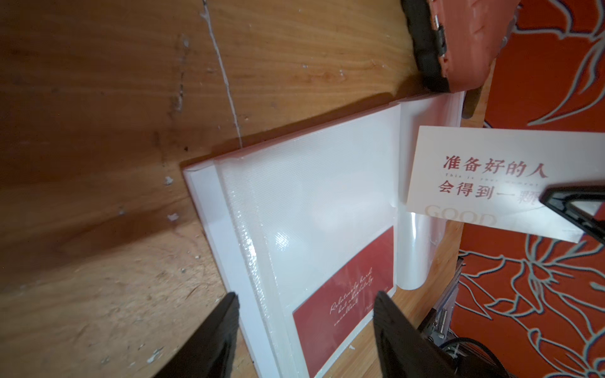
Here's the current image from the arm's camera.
What distance along the pointing axis separates the jaws from the white card at (482, 172)? Roughly is fine. Reply in plain English.
The remaining forward travel before the fingers are even with the white card at (482, 172) is 12cm.
Figure out whether the white card at (482, 172) lies left or right of the hand. Reply in plain English.
To line up with the white card at (482, 172), the gripper must shift right.
Must the jaws be moved left so they line up with the red card at (332, 311)?
no
I'd like the distance from the camera to the red card at (332, 311). Roughly is fine. Reply in plain English.
The range from the camera to the red card at (332, 311) is 21cm.
